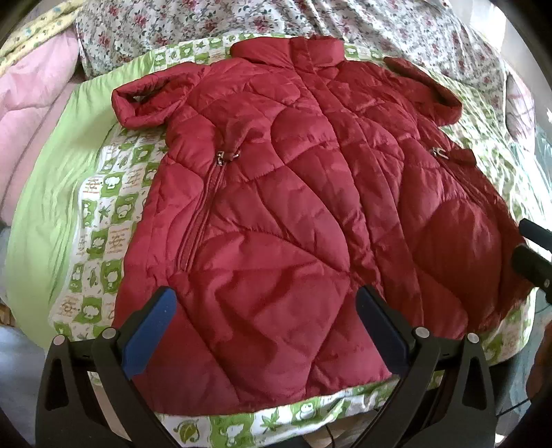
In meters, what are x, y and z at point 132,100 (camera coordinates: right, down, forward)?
(-0.243, -0.226, 0.277)

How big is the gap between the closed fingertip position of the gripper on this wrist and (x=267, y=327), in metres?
0.04

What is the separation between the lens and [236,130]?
247 millimetres

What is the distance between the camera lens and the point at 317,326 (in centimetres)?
14.3

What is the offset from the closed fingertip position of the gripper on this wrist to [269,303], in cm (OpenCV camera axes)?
(0.2, 2.4, 2.1)

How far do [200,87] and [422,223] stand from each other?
1.188ft

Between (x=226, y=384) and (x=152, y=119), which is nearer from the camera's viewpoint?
(x=226, y=384)

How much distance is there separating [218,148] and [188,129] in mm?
60

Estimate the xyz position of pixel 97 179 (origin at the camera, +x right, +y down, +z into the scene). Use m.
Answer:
(-0.304, -0.082, 0.285)

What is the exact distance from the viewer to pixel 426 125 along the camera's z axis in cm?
24.9

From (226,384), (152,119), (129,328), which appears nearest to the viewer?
(129,328)

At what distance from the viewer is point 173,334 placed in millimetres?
134

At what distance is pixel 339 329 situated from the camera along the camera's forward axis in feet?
0.47

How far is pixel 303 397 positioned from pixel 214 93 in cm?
37.9

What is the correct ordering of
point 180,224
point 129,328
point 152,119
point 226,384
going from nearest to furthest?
point 129,328 → point 226,384 → point 180,224 → point 152,119

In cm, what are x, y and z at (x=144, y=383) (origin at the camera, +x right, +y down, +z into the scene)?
(-9.4, 12.2, 10.7)

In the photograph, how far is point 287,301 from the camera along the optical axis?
15.4 centimetres

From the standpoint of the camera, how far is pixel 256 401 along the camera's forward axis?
0.12 m

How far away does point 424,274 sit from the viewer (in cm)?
15.7

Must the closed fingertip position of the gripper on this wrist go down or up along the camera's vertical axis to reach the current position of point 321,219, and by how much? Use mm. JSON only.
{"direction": "up", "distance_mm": 40}

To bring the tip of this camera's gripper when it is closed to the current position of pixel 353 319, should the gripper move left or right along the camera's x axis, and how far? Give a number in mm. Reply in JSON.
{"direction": "right", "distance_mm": 70}

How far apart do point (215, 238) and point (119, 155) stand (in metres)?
0.28

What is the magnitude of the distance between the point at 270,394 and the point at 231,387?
0.03 m

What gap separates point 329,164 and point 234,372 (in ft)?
0.72

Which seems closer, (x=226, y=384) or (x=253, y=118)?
(x=226, y=384)

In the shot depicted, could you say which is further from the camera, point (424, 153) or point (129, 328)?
point (424, 153)

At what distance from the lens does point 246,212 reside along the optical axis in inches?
8.19
